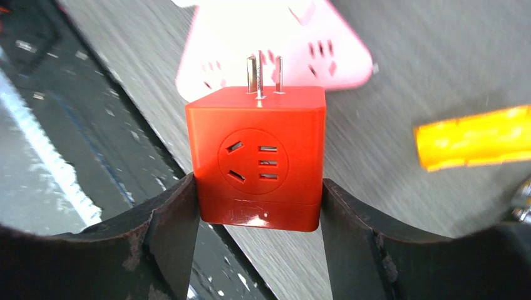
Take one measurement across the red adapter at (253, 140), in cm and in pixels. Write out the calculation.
Physical size ≈ 5.8 cm
Edges: (189, 137), (323, 144)
Apparent size = √((323 - 189)² + (144 - 137)²) = 134 px
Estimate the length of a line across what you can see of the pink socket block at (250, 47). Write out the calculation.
Physical size ≈ 12.8 cm
Edges: (183, 53), (359, 39)
Apparent size = √((359 - 183)² + (53 - 39)²) = 177 px
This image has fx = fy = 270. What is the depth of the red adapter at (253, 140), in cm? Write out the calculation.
Distance = focal length × physical size / apparent size = 270 × 5.8 / 134 = 11.7 cm
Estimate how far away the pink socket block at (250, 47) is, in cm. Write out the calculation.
Distance = focal length × physical size / apparent size = 270 × 12.8 / 177 = 19.5 cm
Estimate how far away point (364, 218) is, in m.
0.087
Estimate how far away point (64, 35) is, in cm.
29.0
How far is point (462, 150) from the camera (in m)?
0.183
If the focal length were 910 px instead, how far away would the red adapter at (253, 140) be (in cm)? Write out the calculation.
Distance = focal length × physical size / apparent size = 910 × 5.8 / 134 = 39.4 cm
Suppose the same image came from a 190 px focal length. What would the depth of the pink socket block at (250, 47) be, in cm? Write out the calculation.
Distance = focal length × physical size / apparent size = 190 × 12.8 / 177 = 13.7 cm
